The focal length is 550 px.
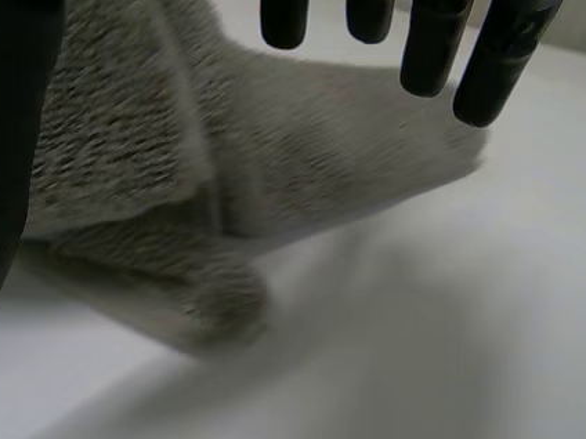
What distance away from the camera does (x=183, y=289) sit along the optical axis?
0.246 m

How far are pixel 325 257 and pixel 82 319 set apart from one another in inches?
4.68

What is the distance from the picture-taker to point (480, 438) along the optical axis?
203 millimetres

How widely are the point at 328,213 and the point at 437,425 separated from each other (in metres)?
0.130

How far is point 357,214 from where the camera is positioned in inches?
11.90

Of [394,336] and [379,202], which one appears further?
[379,202]

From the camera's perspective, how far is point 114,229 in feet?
0.835

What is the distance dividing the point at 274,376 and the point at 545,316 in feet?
0.431

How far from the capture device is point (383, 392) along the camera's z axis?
0.704ft

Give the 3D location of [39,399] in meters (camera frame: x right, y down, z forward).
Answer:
(-0.096, 0.068, 0.197)

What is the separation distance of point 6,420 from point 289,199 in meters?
0.169

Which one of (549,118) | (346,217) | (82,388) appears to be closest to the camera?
(82,388)

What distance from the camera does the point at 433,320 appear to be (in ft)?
0.809

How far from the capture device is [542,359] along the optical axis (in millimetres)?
235

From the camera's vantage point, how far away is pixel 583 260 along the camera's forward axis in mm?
293

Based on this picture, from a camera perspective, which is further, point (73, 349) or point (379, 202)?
point (379, 202)

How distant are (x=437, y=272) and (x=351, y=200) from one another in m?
0.065

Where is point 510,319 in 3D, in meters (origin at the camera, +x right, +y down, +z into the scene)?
(0.099, 0.046, 0.252)

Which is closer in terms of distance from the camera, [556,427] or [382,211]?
[556,427]

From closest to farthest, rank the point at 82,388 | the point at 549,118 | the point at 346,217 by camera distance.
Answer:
the point at 82,388, the point at 346,217, the point at 549,118

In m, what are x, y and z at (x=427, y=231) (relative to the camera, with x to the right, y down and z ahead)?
(0.072, 0.007, 0.298)

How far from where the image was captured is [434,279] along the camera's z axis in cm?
26.9

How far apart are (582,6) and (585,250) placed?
0.421m
